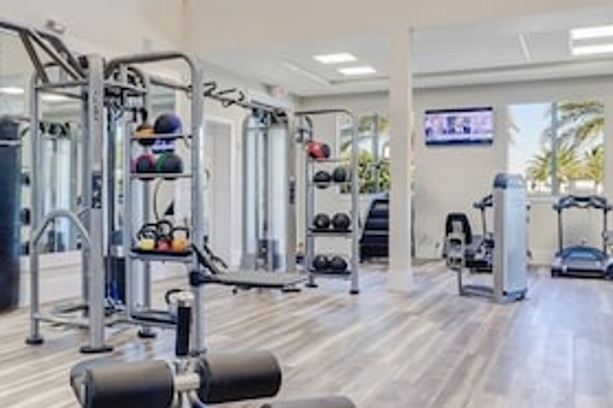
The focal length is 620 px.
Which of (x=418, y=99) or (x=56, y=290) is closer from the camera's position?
(x=56, y=290)

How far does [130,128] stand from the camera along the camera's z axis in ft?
16.1

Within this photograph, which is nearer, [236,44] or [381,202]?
[236,44]

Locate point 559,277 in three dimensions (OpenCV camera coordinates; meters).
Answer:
(3.36, 1.01, 9.25)

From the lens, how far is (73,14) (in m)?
6.29

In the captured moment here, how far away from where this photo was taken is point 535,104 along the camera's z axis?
11.2m

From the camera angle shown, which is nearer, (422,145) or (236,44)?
(236,44)

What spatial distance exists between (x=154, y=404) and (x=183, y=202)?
651 cm

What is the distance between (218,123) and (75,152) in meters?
3.45

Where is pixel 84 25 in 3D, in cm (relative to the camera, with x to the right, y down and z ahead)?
(-243, -196, 645)

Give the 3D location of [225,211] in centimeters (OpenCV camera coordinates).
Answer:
(-137, 13, 1002)

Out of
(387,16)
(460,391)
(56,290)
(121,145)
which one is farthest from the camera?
(387,16)

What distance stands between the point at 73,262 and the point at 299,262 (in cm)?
390

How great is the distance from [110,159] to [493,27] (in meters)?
4.93

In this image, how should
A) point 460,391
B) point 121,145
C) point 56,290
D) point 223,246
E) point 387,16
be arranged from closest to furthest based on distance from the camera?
point 460,391
point 121,145
point 56,290
point 387,16
point 223,246

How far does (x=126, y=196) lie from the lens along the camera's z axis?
459cm

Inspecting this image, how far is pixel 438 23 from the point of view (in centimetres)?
751

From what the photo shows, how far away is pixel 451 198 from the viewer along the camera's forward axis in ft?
37.4

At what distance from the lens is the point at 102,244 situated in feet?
13.4

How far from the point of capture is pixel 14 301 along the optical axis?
17.1 ft

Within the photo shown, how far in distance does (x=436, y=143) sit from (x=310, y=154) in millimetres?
4424

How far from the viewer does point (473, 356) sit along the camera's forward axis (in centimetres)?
450

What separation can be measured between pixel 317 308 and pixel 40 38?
11.8ft
